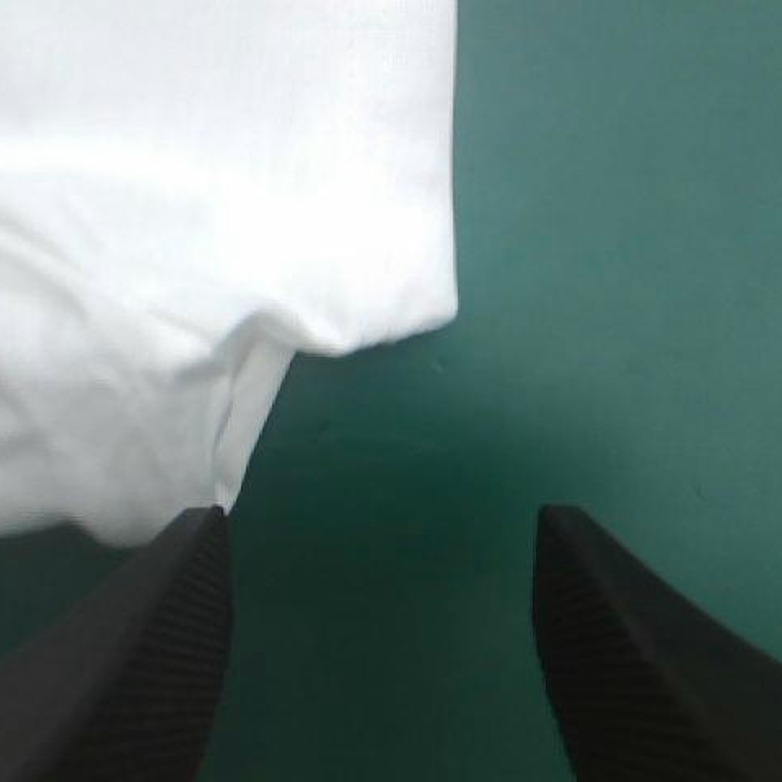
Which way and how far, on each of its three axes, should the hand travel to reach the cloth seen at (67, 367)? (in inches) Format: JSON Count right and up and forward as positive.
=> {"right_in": -1.9, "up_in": 1.1, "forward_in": 0.5}
